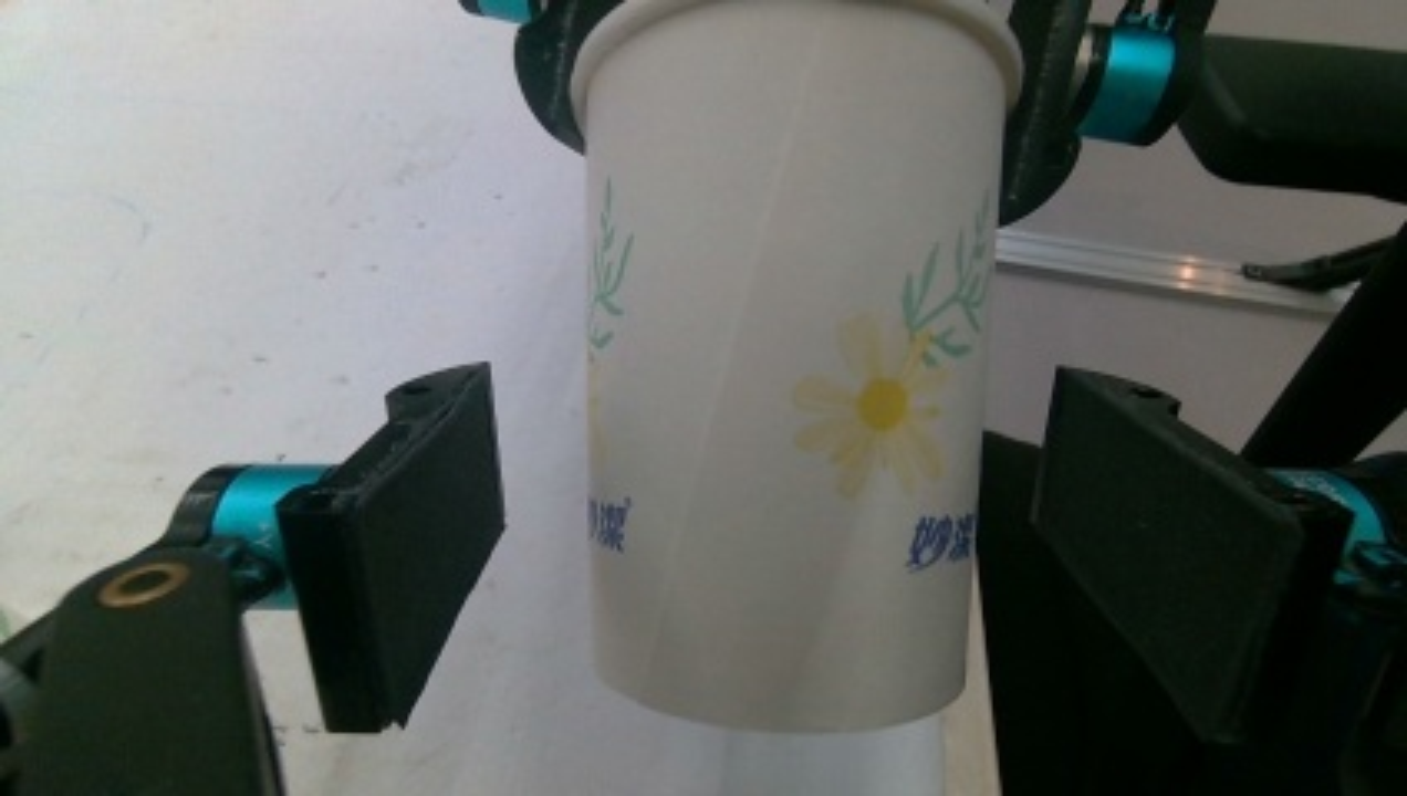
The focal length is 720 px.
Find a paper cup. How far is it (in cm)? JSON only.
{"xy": [788, 121], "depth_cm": 7.3}
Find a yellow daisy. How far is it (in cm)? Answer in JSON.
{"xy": [871, 432], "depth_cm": 9.0}
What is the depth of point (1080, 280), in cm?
113.2
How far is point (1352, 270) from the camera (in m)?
1.076
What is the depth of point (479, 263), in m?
0.275
